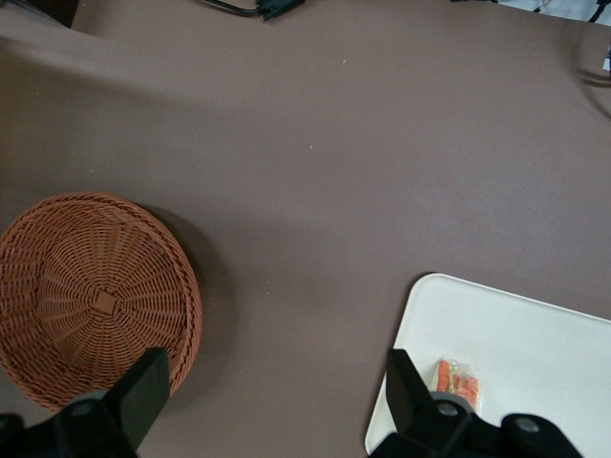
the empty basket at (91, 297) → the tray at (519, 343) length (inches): 22
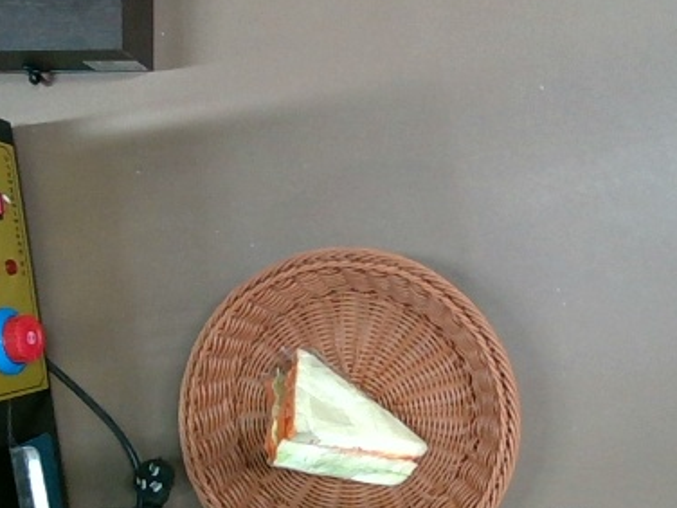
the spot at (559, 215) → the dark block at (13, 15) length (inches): 20
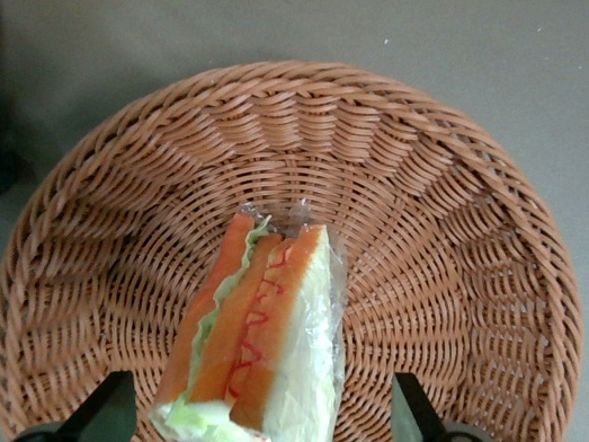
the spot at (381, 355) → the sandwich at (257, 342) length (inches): 5
